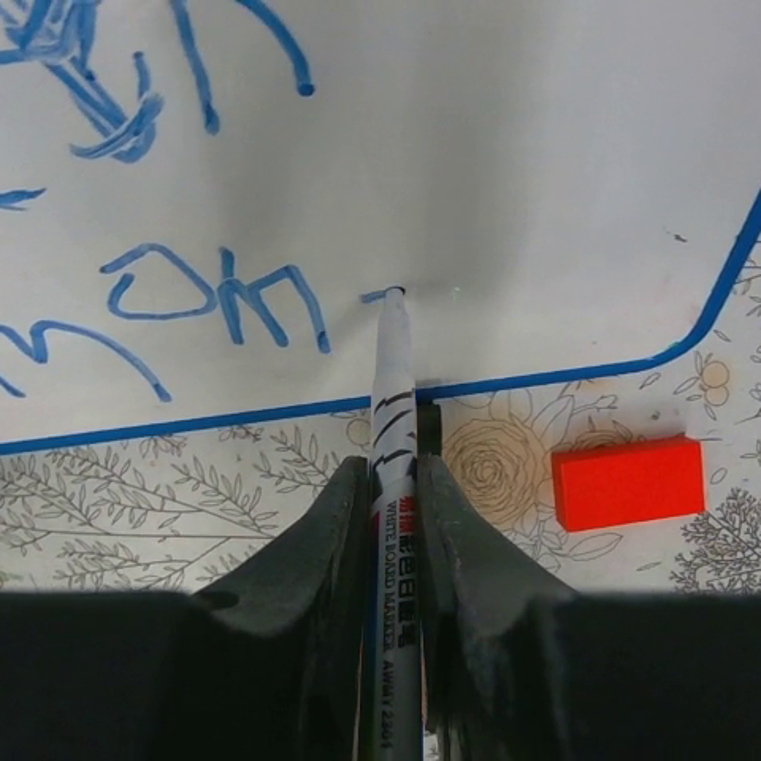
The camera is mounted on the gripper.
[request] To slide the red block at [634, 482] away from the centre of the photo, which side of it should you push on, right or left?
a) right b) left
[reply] b)
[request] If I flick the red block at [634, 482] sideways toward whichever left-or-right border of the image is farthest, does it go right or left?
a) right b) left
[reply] b)
